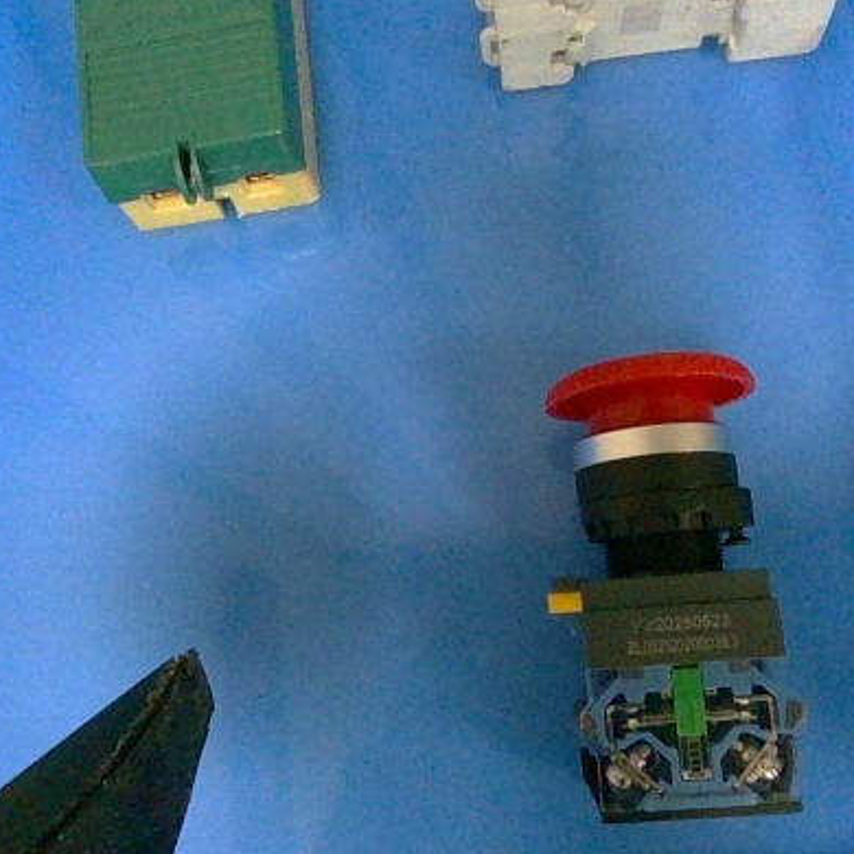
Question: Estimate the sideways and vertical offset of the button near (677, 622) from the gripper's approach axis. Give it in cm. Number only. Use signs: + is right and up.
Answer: (+2.6, -2.3)

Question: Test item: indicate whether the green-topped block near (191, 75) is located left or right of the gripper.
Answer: left

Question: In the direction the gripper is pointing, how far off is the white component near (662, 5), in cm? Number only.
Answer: 13.4

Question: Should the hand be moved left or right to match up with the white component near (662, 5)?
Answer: right

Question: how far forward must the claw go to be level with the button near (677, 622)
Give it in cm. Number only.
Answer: 3.6

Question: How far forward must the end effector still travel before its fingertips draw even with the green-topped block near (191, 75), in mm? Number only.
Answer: 119

